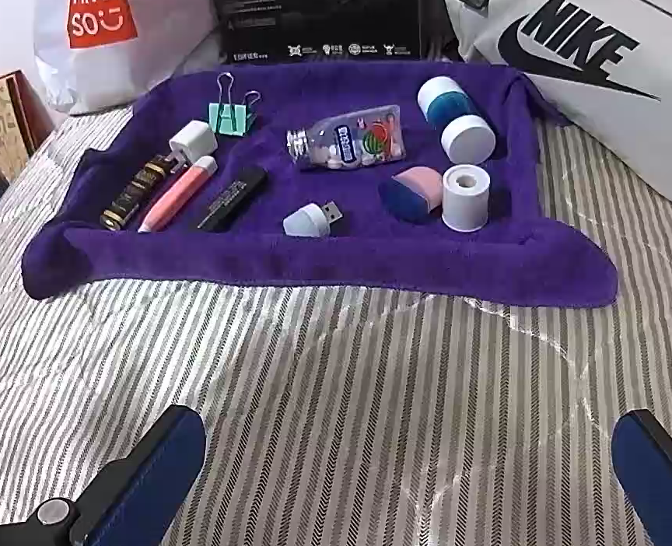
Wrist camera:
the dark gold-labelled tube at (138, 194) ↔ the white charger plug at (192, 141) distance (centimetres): 5.9
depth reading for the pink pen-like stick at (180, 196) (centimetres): 34.1
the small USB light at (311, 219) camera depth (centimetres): 28.5
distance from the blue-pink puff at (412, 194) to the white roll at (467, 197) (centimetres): 3.6
